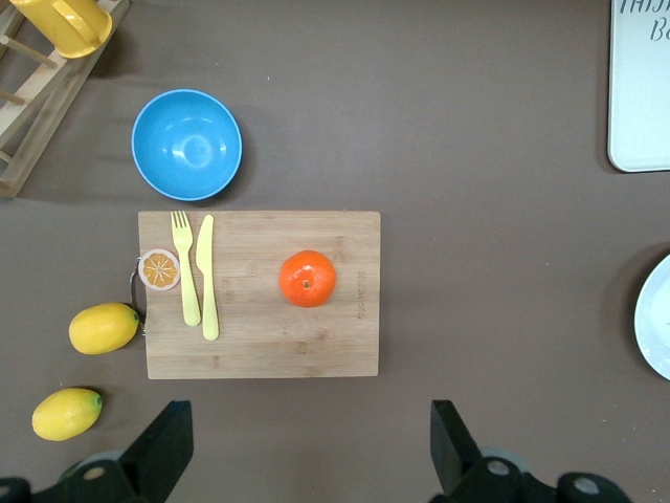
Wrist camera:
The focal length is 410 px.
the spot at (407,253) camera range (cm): 58.5
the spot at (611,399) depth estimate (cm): 63.0
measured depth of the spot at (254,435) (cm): 60.6
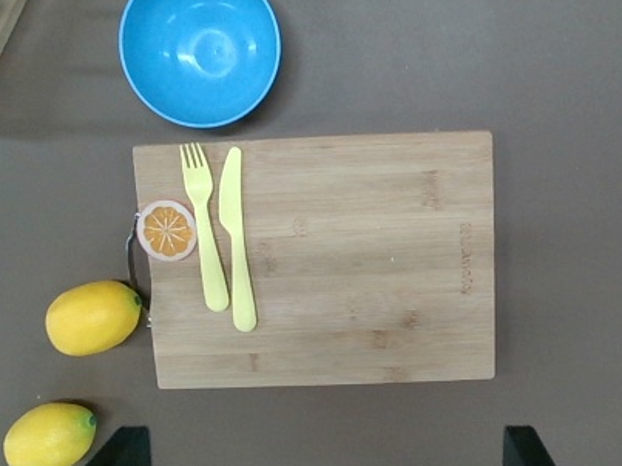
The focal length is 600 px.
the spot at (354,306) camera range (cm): 57.0
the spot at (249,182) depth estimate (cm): 55.6
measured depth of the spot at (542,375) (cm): 57.6
